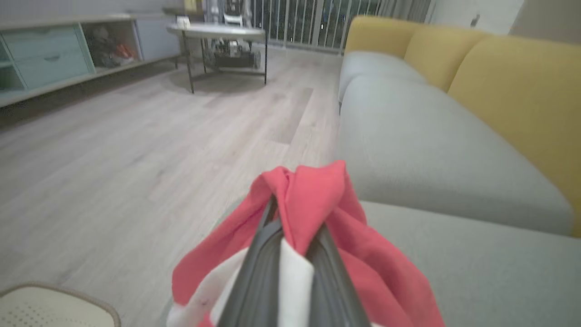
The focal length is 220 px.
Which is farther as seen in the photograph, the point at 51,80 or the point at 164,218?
the point at 51,80

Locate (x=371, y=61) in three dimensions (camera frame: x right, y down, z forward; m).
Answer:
(0.655, -0.917, 1.795)

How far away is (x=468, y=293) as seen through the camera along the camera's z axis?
26.5 cm

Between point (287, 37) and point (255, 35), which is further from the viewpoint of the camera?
point (287, 37)

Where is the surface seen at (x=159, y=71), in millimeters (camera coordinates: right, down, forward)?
(-1366, -1058, 2251)

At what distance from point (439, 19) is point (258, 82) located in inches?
82.59

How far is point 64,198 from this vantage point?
0.814m

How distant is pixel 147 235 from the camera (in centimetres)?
72.9

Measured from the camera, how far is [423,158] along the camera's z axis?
0.575 meters

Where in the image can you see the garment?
[317,190]

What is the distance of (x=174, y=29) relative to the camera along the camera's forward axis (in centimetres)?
159.2

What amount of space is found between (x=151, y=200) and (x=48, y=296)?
447mm

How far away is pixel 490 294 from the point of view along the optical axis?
0.265 meters

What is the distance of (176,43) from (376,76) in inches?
78.64

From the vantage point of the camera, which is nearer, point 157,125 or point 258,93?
point 157,125

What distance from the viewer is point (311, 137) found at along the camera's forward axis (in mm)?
1391

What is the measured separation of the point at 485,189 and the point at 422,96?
0.672 metres

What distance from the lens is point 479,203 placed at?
1.680 ft
